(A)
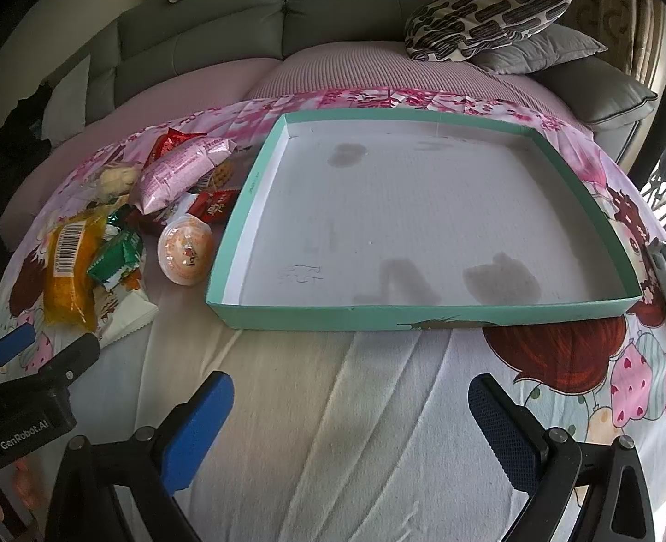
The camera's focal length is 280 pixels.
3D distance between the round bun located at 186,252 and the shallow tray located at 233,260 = 3.8 cm
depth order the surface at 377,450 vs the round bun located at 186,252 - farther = the round bun located at 186,252
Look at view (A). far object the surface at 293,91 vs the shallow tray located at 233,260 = the surface at 293,91
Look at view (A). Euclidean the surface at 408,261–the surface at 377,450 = 11.3 cm
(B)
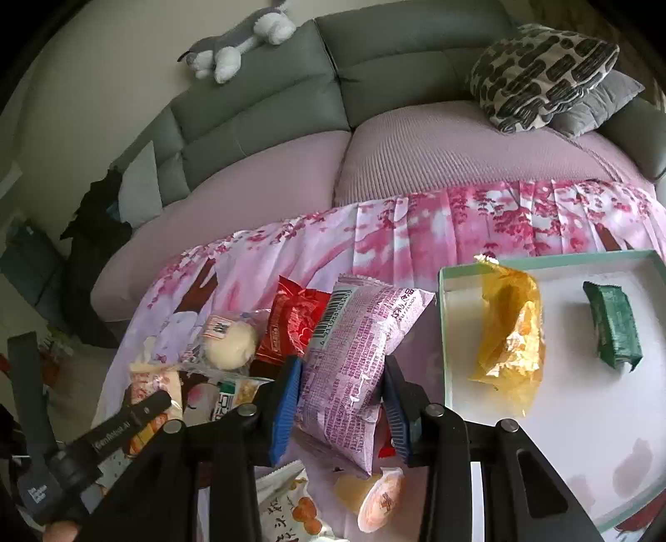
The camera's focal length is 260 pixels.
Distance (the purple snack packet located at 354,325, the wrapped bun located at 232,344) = 15.1 cm
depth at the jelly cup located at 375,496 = 11.5 cm
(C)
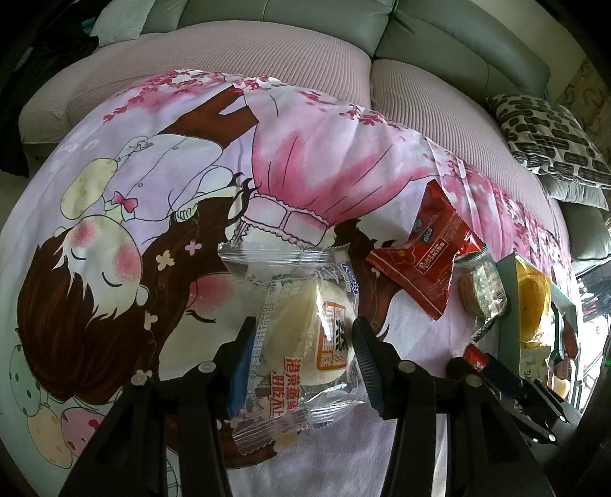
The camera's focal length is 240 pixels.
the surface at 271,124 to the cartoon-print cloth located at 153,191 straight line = 12.2 cm
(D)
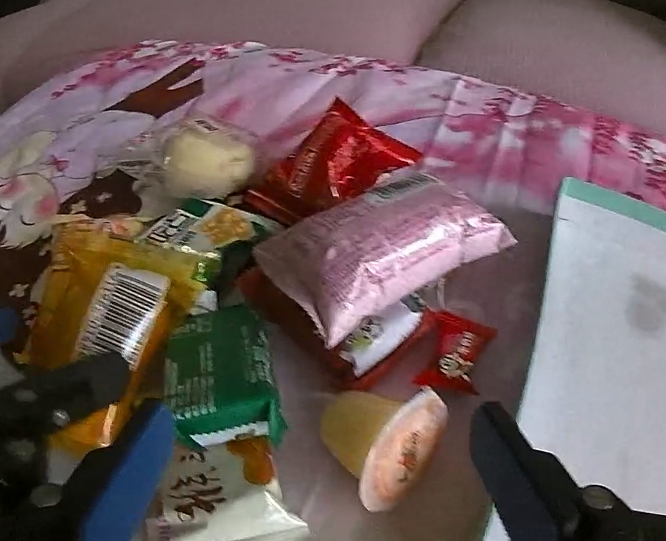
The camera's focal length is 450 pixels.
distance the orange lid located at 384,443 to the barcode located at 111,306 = 10.8 cm
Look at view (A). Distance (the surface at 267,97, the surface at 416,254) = 43.1 cm
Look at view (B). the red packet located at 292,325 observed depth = 20.5 cm
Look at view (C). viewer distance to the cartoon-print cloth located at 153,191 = 14.0 cm
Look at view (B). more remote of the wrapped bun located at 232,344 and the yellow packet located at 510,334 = the wrapped bun
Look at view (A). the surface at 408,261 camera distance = 17.5 cm
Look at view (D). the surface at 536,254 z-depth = 23.6 cm
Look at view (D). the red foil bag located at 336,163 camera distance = 23.2 cm
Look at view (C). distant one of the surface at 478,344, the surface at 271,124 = the surface at 271,124
